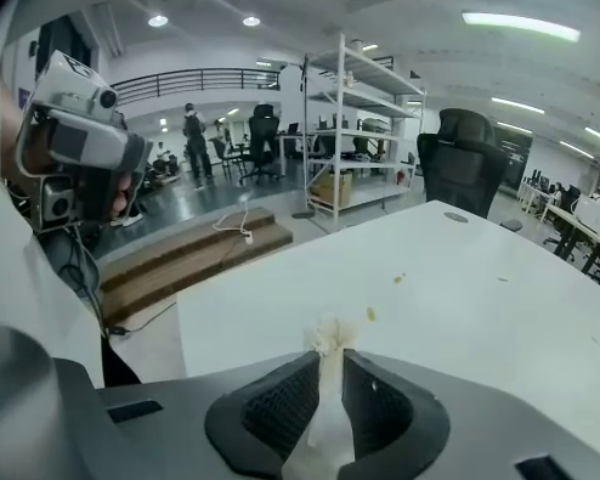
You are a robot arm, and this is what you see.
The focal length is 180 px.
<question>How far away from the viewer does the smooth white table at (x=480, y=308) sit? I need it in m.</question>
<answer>0.124 m</answer>
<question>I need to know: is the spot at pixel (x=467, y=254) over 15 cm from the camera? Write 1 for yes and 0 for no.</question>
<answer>1</answer>
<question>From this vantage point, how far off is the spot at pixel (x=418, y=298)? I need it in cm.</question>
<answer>15.0 cm</answer>
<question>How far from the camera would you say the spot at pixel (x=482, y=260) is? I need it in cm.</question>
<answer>18.8 cm</answer>
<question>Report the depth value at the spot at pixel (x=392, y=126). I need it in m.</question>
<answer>2.832 m</answer>
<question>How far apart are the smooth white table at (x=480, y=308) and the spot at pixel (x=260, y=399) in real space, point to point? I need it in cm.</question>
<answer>21.1 cm</answer>
